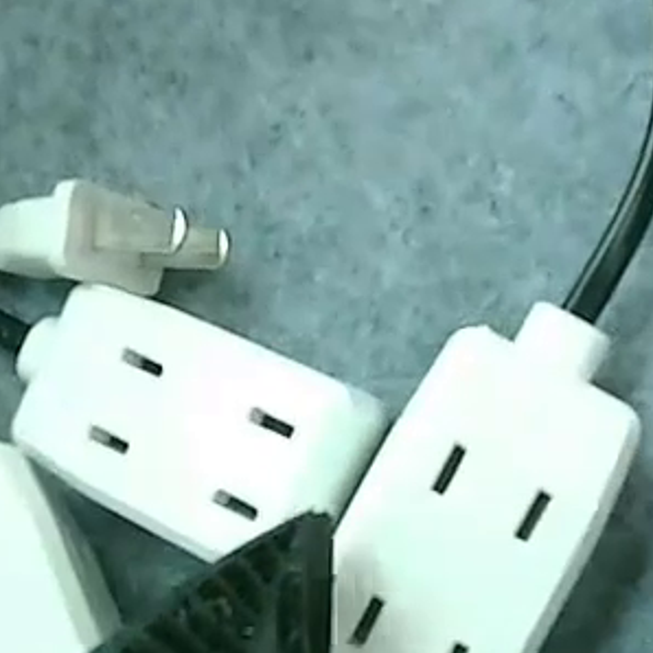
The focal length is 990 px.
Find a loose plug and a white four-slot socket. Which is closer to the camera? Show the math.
Loose plug: pixel (90, 233), depth ≈ 16.2 cm
White four-slot socket: pixel (487, 520), depth ≈ 14.2 cm
Compare the depths: 14.2 < 16.2
Answer: white four-slot socket
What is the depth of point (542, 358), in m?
0.145
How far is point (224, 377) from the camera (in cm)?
14.9
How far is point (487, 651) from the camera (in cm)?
14.0
